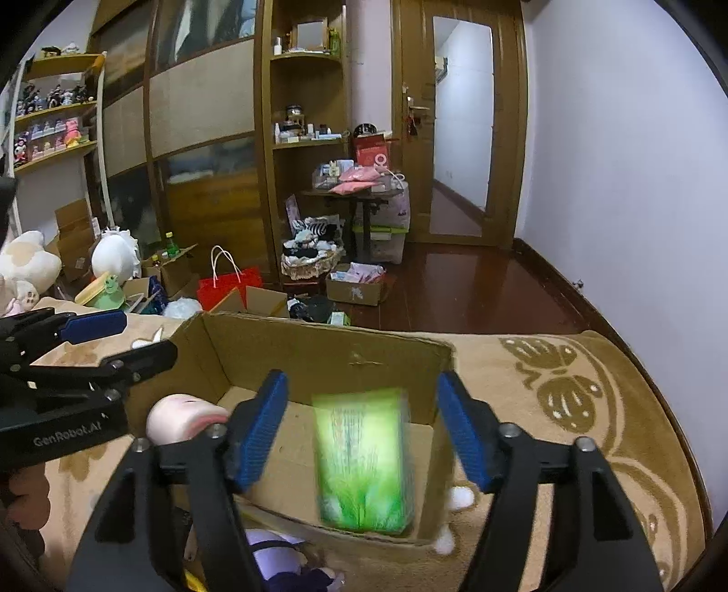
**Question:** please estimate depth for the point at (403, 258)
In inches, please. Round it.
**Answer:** 67

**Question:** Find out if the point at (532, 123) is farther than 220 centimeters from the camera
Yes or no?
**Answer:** no

